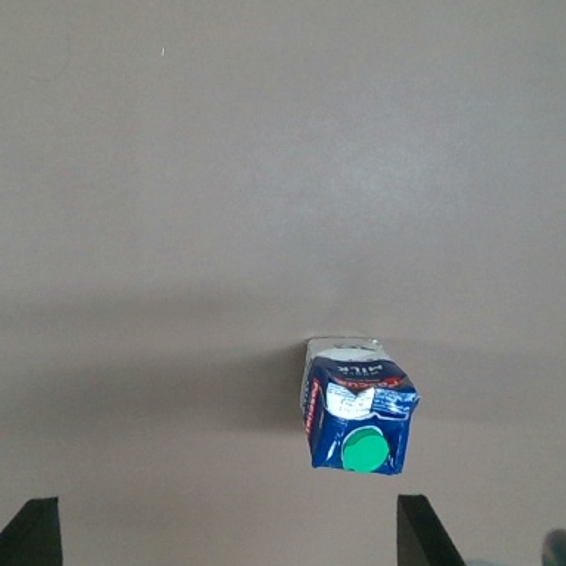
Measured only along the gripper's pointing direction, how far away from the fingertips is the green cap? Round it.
about 22 centimetres
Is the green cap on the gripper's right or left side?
right
